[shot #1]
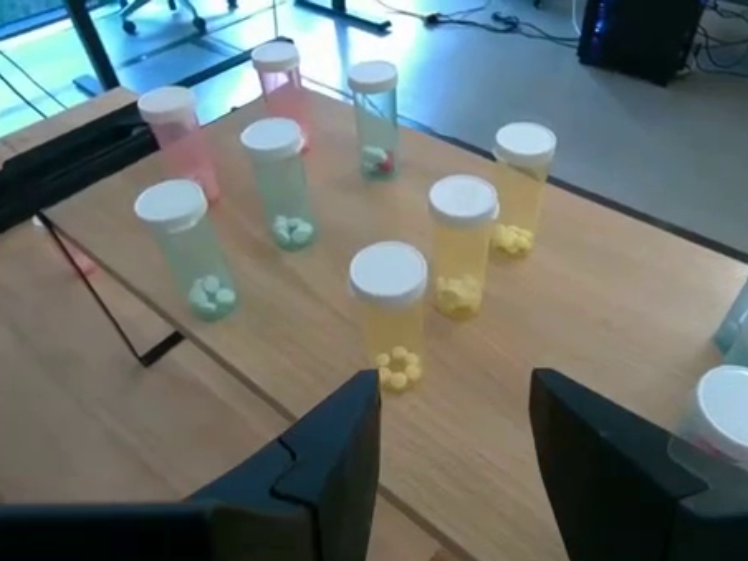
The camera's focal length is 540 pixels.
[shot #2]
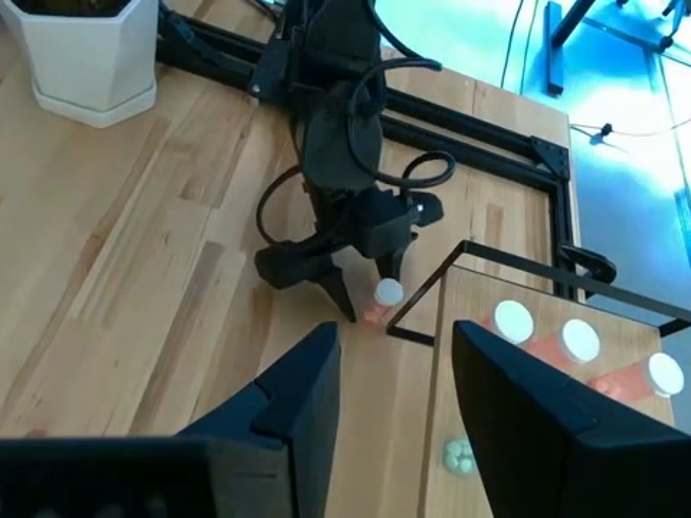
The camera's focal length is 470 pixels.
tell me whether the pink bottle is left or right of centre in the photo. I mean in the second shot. right
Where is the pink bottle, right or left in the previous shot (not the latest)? left
